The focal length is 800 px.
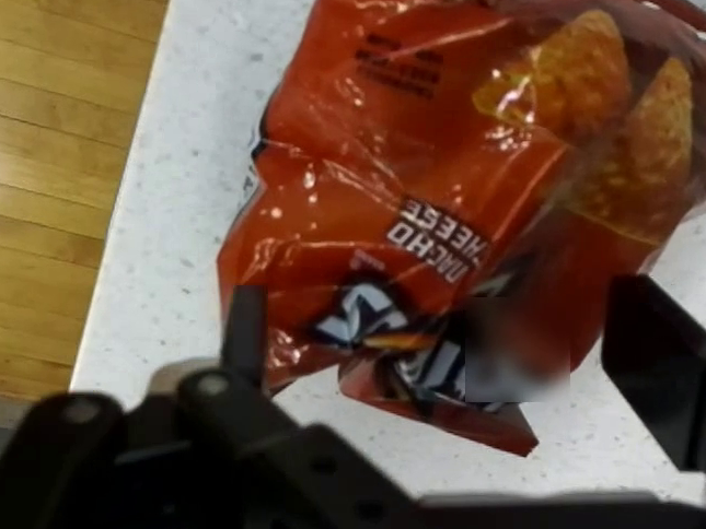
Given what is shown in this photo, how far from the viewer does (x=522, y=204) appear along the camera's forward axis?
149 mm

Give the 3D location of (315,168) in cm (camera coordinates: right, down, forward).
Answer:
(-0.7, -1.9, 15.8)

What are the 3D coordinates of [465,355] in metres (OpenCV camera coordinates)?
(0.024, 0.019, 0.174)

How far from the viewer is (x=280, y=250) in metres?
0.159

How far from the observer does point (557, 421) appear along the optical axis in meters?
0.278

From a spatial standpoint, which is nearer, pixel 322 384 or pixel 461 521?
pixel 461 521

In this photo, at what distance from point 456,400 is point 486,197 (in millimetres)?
52

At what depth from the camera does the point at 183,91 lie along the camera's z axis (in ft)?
0.631

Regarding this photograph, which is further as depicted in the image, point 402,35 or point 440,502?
point 402,35

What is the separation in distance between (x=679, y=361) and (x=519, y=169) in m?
0.042

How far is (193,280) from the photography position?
0.226 meters

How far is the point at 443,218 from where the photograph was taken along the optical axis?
0.500 feet

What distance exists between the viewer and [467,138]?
15.0cm

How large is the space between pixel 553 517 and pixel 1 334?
1341 mm

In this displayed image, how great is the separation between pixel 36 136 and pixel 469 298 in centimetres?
104.2

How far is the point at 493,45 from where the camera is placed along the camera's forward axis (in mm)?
144

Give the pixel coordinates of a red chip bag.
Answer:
[416, 132]

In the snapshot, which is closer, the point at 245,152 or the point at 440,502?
the point at 440,502
